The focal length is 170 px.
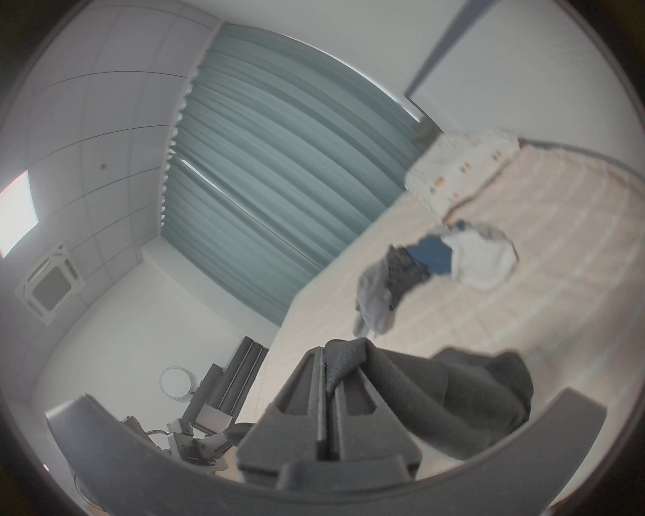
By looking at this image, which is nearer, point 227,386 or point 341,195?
point 341,195

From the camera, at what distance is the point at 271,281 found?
7.760ft

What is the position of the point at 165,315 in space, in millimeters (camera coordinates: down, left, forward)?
(925, 2551, 2144)

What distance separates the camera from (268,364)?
114.8cm

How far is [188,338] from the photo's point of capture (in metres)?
2.195

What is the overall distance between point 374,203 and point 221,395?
3.021 m

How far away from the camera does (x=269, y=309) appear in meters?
2.769

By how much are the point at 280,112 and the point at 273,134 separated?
0.211 meters

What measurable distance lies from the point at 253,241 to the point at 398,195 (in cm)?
168.6

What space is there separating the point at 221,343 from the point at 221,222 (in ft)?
6.415

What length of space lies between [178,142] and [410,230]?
105.49 inches

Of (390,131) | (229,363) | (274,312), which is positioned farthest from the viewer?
(274,312)

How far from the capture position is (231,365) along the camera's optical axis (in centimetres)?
213.7

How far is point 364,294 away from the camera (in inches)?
21.61

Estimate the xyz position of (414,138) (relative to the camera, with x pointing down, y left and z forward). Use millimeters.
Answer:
(-972, -748, 1139)

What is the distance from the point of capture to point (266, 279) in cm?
236.5

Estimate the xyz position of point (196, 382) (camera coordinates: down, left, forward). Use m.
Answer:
(1.843, 1.868, 1.890)

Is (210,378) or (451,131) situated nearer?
(451,131)

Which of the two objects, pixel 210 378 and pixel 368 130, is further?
pixel 210 378

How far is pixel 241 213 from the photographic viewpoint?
6.150 feet

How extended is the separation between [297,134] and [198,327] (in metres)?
3.061

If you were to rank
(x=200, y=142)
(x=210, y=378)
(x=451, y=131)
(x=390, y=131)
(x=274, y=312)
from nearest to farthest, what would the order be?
(x=451, y=131)
(x=390, y=131)
(x=200, y=142)
(x=210, y=378)
(x=274, y=312)

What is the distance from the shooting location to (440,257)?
0.391 metres
